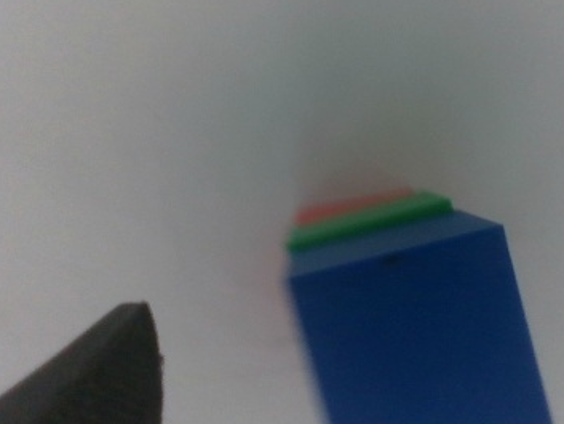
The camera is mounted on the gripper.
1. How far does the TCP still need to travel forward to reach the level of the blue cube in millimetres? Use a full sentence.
In the gripper's forward direction, the gap from the tips to the blue cube measures 55 mm.
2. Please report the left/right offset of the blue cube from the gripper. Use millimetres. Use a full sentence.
The side-to-side move that centers the gripper on the blue cube is 6 mm to the right.
